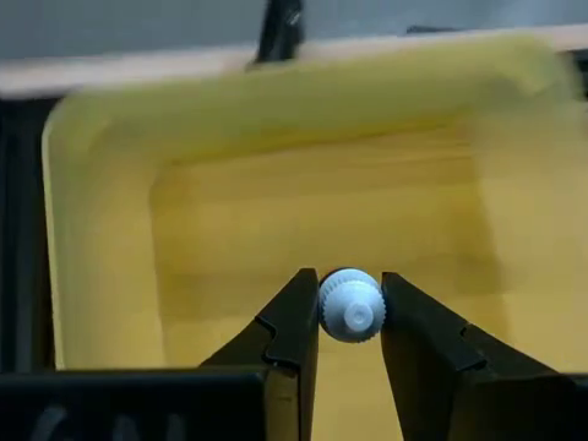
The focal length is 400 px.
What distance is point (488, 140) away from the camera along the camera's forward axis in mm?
199

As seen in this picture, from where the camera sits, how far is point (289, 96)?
15.7cm

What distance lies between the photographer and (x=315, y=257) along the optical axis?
19.4 cm

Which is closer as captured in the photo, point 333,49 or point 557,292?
point 557,292

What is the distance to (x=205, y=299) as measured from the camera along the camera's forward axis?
0.194 meters

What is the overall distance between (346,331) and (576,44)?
0.682ft

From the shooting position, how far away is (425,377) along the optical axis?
76 millimetres

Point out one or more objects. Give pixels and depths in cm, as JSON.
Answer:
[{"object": "white-capped food coloring bottle", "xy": [350, 305], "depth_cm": 8.9}, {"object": "yellow tray", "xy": [110, 245], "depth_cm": 20.1}]

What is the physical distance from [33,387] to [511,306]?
0.199 metres

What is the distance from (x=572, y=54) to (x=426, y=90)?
0.088 metres

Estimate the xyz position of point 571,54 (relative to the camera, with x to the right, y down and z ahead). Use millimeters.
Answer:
(137, -82, 186)

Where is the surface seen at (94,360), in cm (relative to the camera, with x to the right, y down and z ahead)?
(-9.3, 6.6, 19.1)

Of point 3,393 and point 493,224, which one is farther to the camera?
point 493,224

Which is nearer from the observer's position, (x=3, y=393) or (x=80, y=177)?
(x=3, y=393)

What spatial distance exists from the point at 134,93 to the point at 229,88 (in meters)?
0.033

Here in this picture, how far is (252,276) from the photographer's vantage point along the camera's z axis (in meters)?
0.195

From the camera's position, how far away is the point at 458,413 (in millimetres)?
63

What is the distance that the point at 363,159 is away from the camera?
0.201 meters
